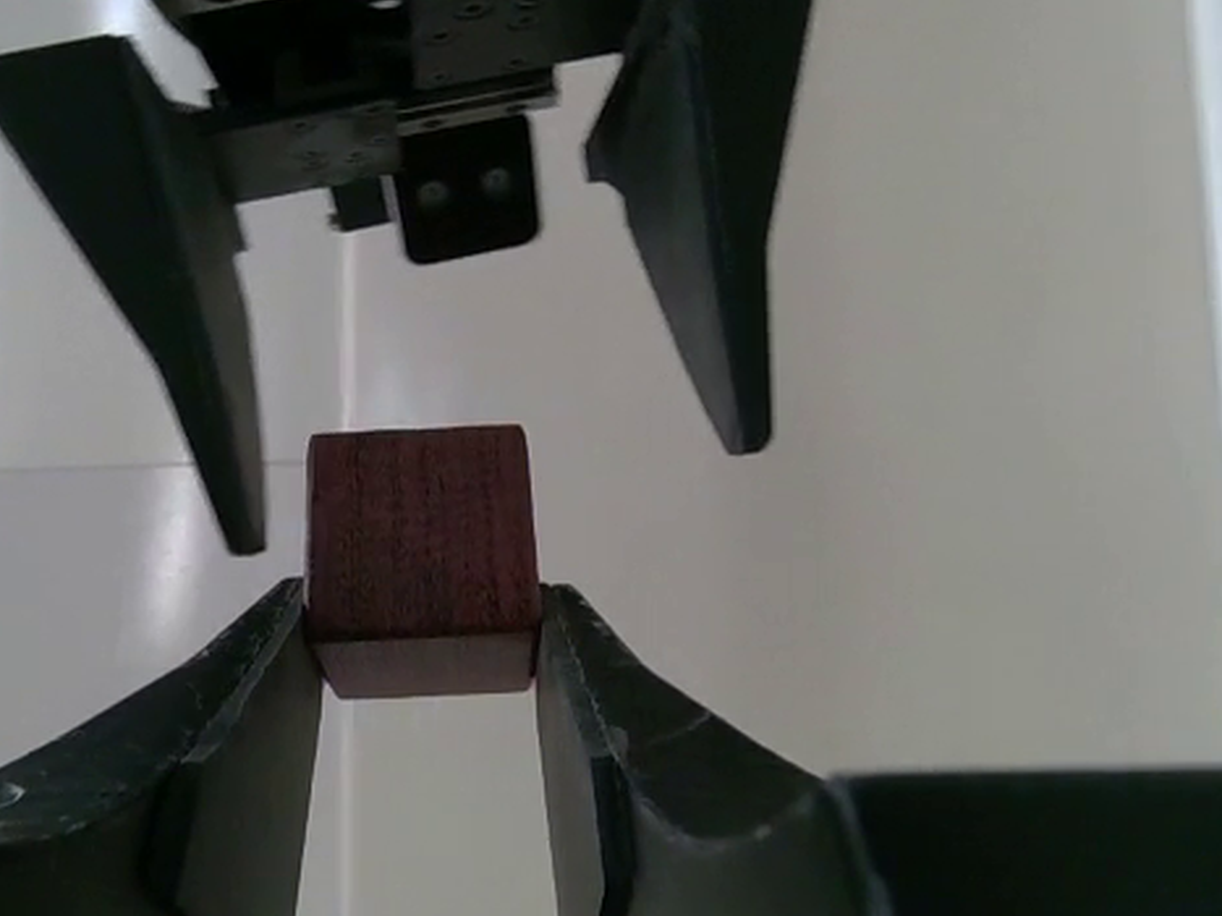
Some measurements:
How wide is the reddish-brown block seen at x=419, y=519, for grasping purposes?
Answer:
2.9 centimeters
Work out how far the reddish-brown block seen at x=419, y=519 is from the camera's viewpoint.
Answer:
13.0 centimeters
